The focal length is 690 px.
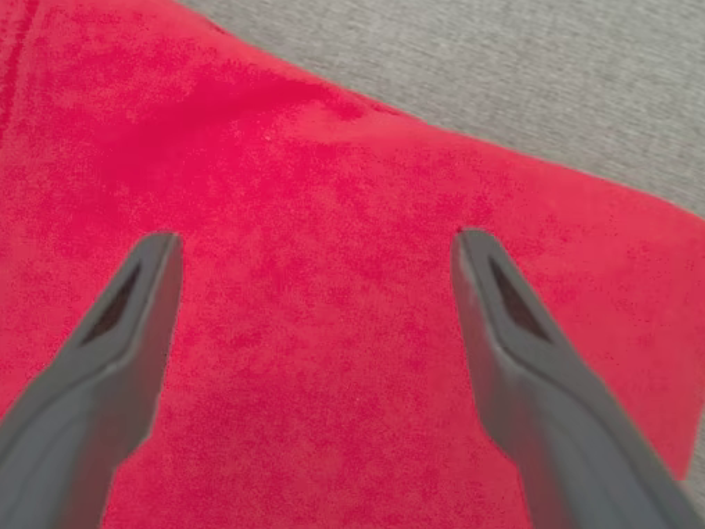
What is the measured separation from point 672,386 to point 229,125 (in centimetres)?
12.7

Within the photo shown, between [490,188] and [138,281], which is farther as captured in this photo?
[490,188]

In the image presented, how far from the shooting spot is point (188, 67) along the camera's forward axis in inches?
6.71

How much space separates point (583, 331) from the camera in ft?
0.552

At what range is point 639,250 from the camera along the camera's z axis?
0.557 feet

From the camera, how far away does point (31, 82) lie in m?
0.170

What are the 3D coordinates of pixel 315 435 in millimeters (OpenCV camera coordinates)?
(-9, 41, 172)

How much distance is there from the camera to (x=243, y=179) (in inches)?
6.94

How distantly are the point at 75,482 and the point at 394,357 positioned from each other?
4.22 inches

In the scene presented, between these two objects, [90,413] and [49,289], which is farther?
[49,289]

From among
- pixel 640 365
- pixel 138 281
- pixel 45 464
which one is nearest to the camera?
pixel 45 464

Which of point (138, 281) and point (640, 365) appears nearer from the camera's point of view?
point (138, 281)

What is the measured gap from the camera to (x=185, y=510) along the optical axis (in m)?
0.172

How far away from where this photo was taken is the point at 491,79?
20.1 centimetres

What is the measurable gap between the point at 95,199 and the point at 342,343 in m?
0.073

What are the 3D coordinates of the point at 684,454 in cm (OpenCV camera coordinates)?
(7.9, 4.5, 17.0)

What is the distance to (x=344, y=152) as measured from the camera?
175 mm

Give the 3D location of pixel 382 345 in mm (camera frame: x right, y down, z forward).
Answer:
(7, 19, 172)

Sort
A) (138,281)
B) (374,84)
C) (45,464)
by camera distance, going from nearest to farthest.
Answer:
1. (45,464)
2. (138,281)
3. (374,84)

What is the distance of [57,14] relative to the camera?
0.554ft

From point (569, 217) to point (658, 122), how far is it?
0.052 meters

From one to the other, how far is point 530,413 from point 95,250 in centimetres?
12.8
